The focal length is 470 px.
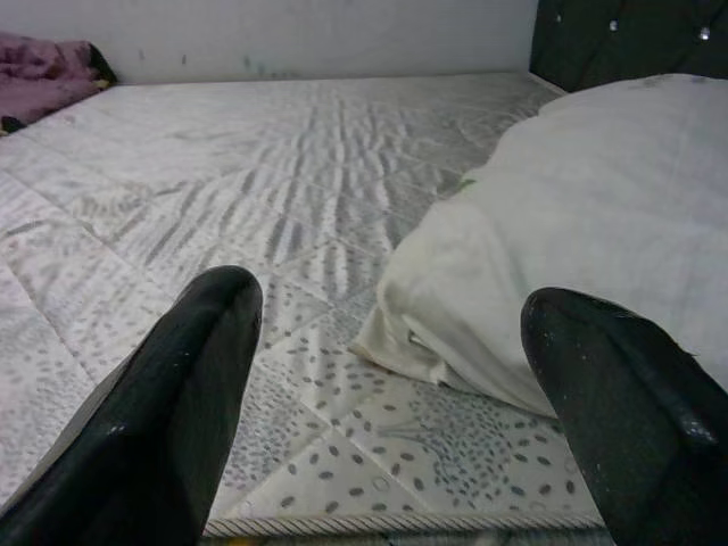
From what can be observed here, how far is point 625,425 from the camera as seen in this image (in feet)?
0.226

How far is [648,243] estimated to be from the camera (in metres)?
0.272

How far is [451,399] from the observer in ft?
1.149

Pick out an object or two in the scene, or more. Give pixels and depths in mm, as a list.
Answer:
- pink blanket [46,58]: 1275 mm

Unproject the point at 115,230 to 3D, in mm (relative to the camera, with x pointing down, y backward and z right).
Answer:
(-54, -600, -325)

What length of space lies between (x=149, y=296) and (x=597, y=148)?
0.434m

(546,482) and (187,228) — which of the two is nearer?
(546,482)

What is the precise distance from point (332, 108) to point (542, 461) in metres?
0.962

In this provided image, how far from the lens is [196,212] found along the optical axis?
25.14 inches

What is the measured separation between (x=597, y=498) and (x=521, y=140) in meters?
0.420

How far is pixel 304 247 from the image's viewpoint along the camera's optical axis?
21.59 inches

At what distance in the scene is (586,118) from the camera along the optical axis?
420mm

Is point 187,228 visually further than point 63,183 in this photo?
No

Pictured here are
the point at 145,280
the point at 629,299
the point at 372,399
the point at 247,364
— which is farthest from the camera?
the point at 145,280

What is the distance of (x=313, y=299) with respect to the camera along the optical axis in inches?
18.09

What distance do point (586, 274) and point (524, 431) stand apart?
122mm

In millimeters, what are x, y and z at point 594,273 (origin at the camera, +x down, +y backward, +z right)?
(1, -277, 138)

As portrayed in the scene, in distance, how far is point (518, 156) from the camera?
39.9cm
